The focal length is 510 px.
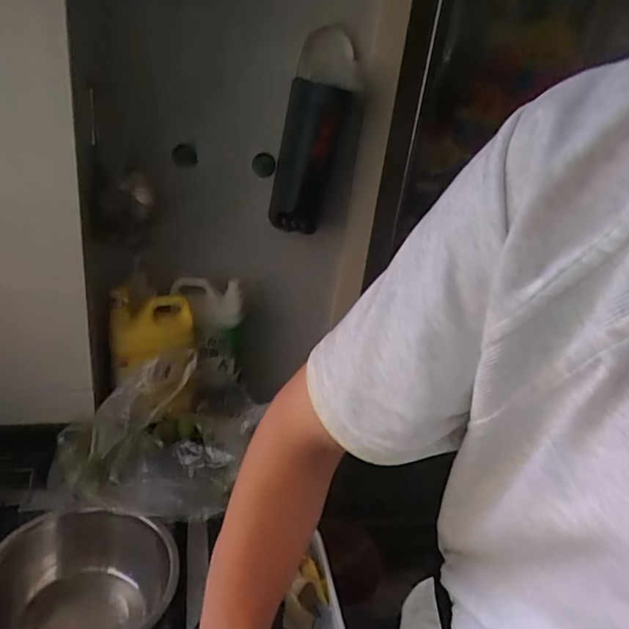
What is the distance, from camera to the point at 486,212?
241 mm

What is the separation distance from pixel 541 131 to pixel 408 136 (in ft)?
2.731

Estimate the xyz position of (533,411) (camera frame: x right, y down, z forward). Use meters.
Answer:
(0.117, 0.052, 0.270)

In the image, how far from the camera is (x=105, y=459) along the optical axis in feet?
2.232

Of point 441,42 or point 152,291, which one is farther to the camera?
point 152,291

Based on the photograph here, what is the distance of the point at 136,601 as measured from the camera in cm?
71.8

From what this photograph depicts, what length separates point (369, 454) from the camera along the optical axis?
341 mm

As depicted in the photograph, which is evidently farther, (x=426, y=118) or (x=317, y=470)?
(x=426, y=118)

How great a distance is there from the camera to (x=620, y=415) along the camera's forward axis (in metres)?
0.217

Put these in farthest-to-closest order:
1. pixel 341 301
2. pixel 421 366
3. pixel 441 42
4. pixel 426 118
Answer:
1. pixel 341 301
2. pixel 426 118
3. pixel 441 42
4. pixel 421 366

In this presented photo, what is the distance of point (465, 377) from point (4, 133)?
837mm

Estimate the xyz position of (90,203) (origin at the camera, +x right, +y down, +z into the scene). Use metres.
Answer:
(-0.350, -0.174, 0.791)

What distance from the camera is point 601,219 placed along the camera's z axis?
209mm

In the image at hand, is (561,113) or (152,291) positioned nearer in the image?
(561,113)

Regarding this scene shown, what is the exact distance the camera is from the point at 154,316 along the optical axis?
90.0 cm

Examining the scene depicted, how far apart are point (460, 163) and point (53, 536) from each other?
1076 mm

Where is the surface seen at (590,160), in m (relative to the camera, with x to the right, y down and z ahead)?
(0.112, -0.063, 0.206)

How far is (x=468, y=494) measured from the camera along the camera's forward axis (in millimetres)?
372

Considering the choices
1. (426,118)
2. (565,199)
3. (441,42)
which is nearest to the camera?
(565,199)

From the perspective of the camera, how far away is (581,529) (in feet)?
0.793

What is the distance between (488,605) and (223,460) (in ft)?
1.276

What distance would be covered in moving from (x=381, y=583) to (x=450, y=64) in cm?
121.9

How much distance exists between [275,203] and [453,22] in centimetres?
46.9
